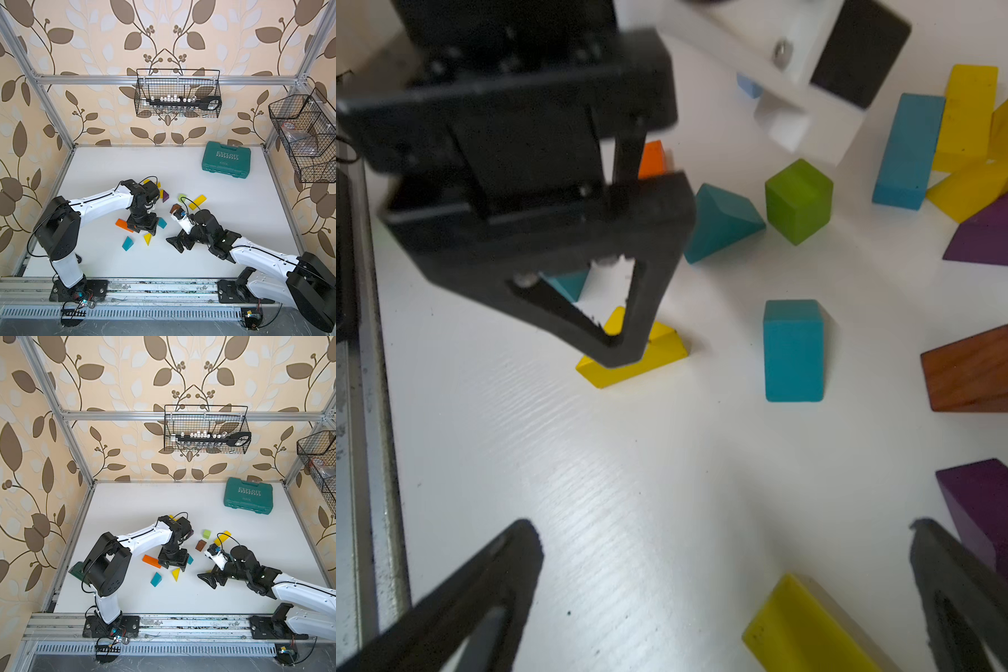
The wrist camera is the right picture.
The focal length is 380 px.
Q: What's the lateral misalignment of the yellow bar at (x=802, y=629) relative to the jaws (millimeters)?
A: Right: 30 millimeters.
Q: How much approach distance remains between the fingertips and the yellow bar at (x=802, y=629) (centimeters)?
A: About 1.8 centimeters.
